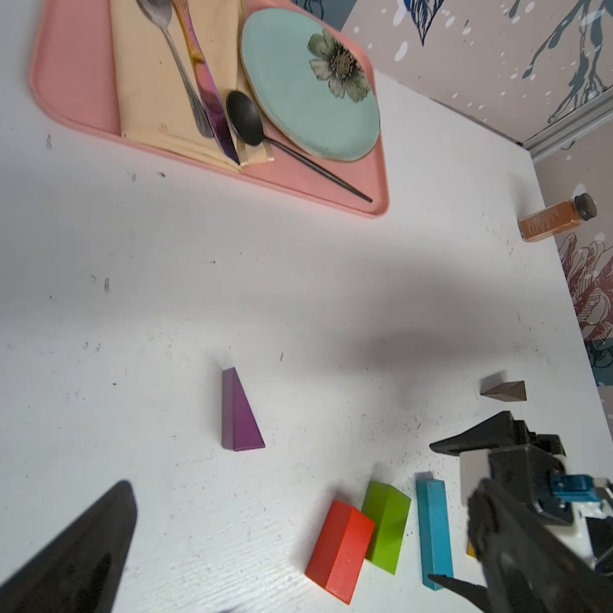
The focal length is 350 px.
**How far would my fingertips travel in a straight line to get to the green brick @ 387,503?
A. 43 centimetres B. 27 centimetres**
B.

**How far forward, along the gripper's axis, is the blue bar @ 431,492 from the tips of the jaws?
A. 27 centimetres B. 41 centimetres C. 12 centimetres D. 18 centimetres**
D.

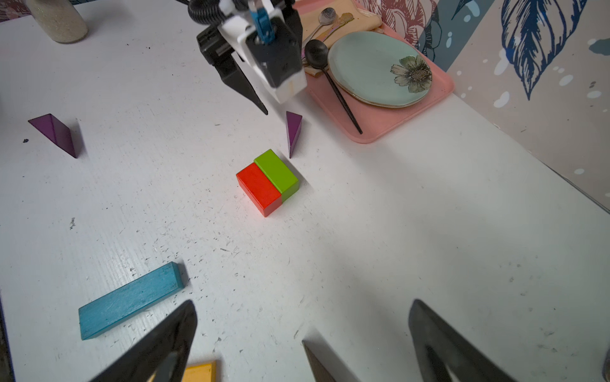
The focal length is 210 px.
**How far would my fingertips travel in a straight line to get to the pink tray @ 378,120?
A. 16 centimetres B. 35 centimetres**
B.

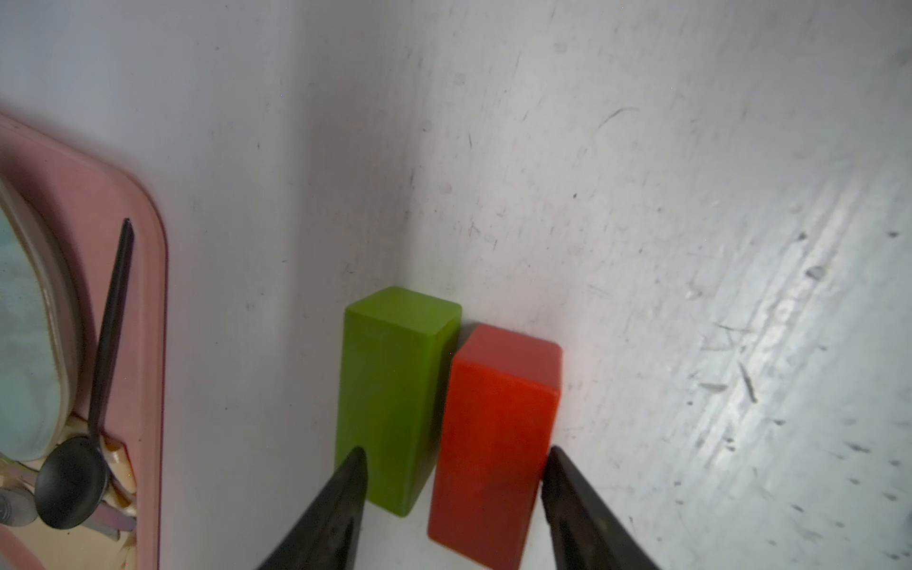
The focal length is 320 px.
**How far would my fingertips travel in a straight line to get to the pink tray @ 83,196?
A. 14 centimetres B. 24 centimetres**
B.

